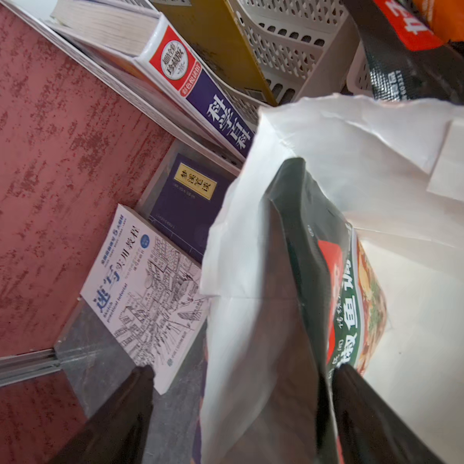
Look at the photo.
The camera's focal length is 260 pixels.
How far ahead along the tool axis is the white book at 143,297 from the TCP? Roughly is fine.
Approx. 29 cm.
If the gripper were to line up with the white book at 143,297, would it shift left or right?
From what I can see, left.
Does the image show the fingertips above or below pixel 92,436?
In the image, the fingertips are above pixel 92,436.
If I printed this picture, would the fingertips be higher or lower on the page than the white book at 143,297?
The fingertips are lower in the picture.
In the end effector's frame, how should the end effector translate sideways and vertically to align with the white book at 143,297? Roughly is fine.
You'd move 17 cm to the left and 21 cm down.
